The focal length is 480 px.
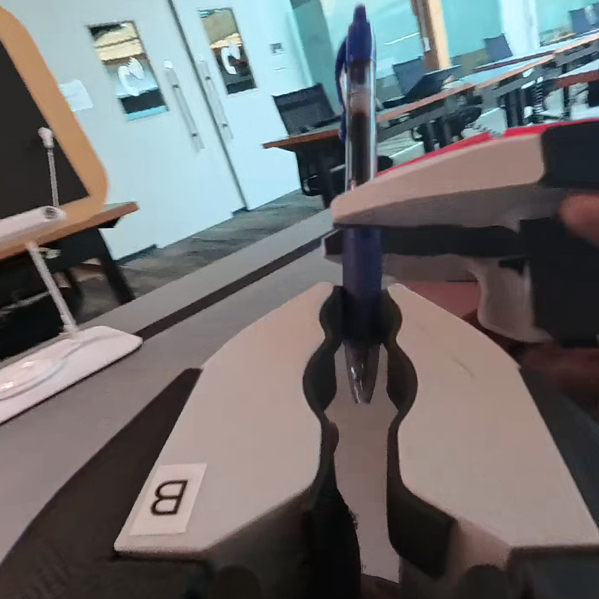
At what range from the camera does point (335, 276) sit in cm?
58.7

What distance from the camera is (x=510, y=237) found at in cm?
13.9

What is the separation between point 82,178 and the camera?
0.565m

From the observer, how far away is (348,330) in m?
0.130

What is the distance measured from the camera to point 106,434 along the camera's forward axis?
0.404m

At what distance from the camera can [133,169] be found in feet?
16.131

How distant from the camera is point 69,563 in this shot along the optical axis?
6.5 cm

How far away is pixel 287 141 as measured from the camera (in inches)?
109.07

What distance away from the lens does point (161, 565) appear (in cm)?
6.3
